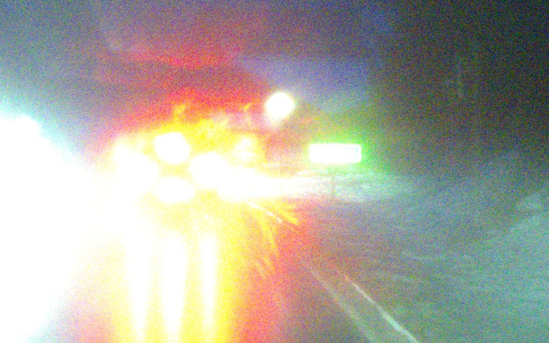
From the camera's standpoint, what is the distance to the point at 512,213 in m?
23.1

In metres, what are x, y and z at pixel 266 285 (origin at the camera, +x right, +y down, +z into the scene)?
(-0.17, 2.40, 32.03)

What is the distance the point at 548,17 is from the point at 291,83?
1343 cm

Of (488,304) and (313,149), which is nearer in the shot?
(488,304)

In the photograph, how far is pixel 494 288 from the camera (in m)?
16.6

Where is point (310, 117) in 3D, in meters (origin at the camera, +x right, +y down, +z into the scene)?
(0.95, -1.41, 39.99)

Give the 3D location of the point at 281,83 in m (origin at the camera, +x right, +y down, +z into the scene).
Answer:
(0.18, -2.32, 39.98)

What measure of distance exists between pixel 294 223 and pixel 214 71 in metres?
8.97

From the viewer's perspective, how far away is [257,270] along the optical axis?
32.0 m

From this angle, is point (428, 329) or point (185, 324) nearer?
point (428, 329)

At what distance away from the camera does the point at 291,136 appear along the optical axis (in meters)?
40.0

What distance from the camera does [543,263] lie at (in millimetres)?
18277

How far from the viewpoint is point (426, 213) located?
32.4 m

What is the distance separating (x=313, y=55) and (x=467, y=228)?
710cm

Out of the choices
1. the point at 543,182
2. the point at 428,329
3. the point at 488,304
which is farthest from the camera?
the point at 543,182

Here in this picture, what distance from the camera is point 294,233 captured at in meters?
32.1

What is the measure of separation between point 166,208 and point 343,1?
6170 millimetres

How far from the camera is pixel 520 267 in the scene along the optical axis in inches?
731

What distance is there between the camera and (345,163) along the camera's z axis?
105 ft

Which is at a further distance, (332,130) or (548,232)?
(332,130)

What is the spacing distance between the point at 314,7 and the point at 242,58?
783 cm

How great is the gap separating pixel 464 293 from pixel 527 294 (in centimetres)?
88

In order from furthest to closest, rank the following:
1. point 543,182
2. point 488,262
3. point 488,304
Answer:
point 543,182, point 488,262, point 488,304
